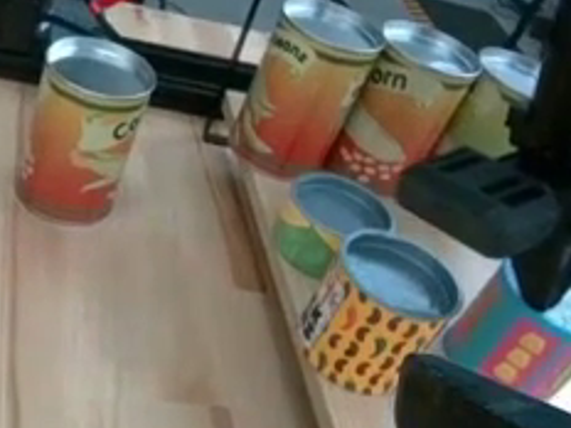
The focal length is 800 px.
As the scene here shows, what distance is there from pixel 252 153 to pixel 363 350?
182 mm

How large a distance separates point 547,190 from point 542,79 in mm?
53

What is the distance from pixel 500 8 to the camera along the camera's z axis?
4.02 meters

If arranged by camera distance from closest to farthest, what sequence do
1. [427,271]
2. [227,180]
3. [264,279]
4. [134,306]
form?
[427,271], [134,306], [264,279], [227,180]

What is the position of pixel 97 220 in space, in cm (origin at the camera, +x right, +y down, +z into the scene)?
(-12.3, 0.4, 51.3)

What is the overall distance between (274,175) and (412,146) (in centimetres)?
9.1

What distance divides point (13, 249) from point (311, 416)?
199mm

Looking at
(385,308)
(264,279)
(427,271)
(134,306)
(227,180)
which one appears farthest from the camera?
(227,180)

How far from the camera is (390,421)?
1.370ft

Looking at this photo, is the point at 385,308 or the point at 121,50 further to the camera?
the point at 121,50

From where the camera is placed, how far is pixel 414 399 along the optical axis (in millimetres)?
109

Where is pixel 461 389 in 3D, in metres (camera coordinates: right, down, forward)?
(0.020, 0.020, 0.098)

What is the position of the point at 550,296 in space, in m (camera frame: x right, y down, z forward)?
(0.123, 0.041, 0.422)

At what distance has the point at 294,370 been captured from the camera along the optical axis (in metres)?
0.48

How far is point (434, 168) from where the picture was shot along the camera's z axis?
358mm

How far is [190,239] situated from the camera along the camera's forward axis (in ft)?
1.77

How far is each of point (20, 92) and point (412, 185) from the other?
0.36m

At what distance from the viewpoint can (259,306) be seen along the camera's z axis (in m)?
0.52

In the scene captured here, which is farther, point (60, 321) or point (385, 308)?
point (60, 321)

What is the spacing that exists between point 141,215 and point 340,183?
133mm

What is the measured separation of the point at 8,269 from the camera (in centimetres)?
45.1

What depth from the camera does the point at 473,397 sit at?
3.79 inches

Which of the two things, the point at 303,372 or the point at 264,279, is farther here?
the point at 264,279
